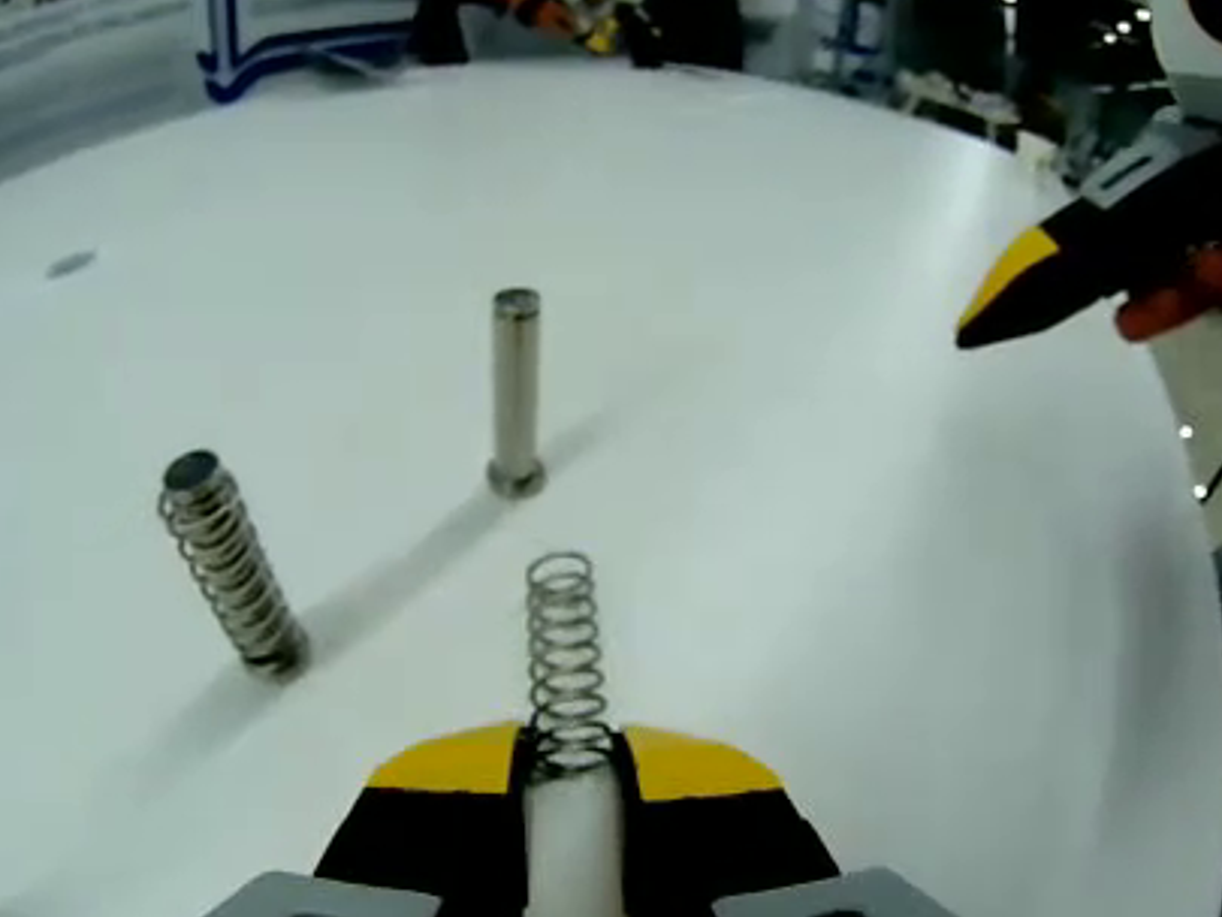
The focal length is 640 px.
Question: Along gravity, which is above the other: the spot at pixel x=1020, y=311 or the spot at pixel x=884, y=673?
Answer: spot at pixel x=1020, y=311

